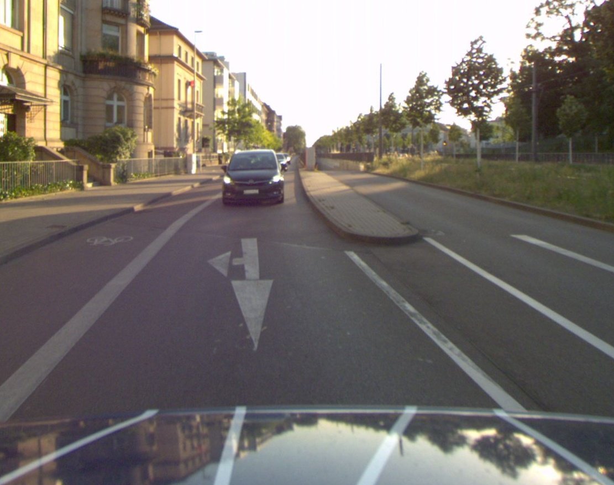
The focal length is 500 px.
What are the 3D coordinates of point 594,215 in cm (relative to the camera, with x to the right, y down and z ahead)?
(601, -67, 1167)

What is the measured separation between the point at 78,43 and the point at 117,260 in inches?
817

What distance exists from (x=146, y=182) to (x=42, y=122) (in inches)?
219

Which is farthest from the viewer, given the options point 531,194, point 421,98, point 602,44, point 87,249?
point 421,98

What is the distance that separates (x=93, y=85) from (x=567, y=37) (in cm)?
6331

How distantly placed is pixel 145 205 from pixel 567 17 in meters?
71.3

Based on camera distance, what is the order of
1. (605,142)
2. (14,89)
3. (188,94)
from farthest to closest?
(605,142) → (188,94) → (14,89)

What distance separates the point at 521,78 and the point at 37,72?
6557 centimetres

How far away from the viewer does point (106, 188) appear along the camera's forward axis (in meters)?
19.3

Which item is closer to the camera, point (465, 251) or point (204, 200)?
point (465, 251)

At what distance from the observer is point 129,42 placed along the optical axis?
85.4 feet

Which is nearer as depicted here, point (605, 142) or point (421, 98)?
point (421, 98)

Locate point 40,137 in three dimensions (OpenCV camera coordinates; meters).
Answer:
(-11.78, -4.55, 20.40)

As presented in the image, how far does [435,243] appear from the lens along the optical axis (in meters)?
9.04

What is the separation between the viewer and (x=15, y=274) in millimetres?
6848

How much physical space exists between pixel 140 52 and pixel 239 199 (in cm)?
1941

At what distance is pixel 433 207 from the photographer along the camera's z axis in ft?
46.8

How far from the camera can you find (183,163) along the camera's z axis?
32.1m

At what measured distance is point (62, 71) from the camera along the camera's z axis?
21.8 meters

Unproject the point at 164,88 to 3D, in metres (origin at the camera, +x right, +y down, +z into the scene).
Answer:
(-13.00, -13.94, 42.89)

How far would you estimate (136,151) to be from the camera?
2692 centimetres

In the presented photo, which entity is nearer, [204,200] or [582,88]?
[204,200]

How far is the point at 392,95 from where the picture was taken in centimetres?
4135
